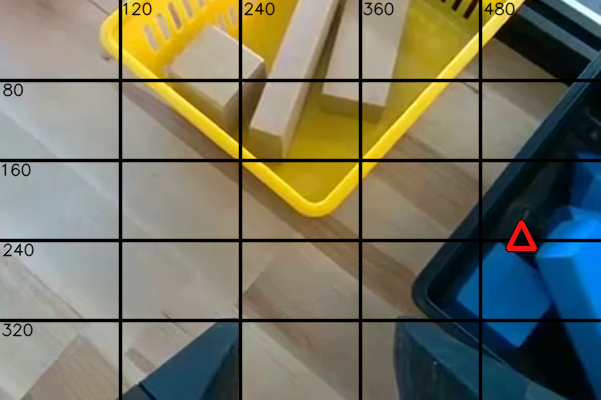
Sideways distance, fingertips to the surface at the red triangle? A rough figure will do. Right by 0.10 meters
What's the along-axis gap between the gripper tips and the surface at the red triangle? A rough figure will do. Approximately 0.13 meters
